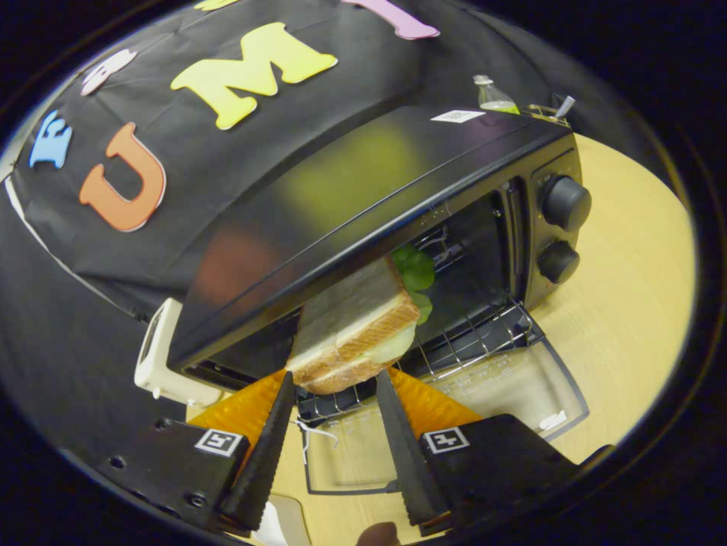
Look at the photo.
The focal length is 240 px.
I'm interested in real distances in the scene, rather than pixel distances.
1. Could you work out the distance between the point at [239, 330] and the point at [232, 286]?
~1.5 inches
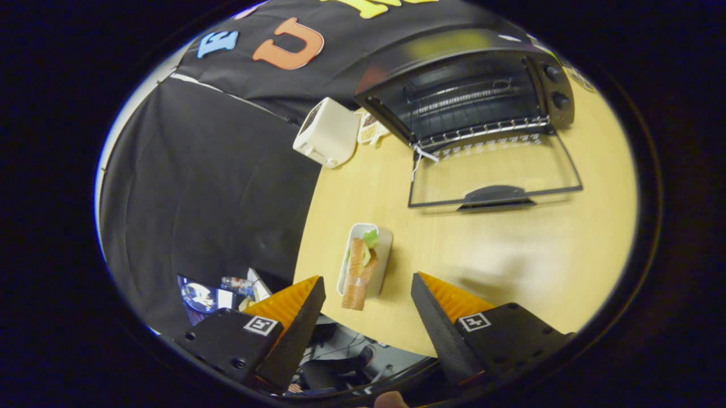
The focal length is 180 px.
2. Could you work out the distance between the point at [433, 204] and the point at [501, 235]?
~4.6 inches
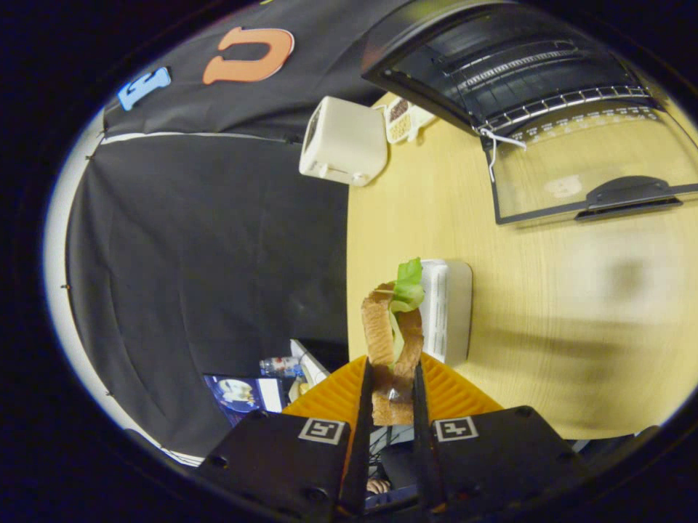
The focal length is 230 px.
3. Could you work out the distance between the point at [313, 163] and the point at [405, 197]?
~7.0 inches
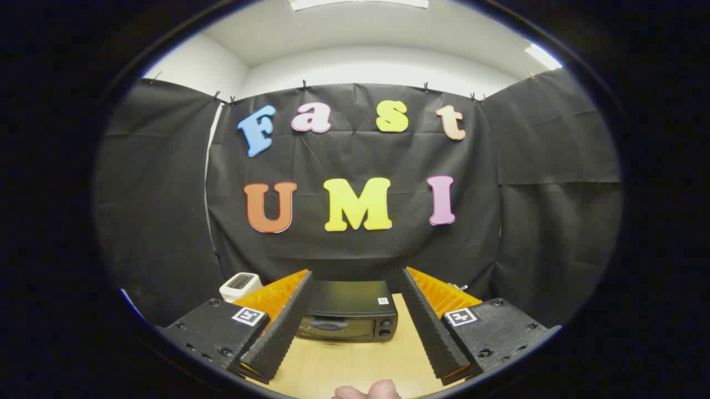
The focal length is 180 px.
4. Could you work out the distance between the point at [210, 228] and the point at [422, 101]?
~64.9 inches
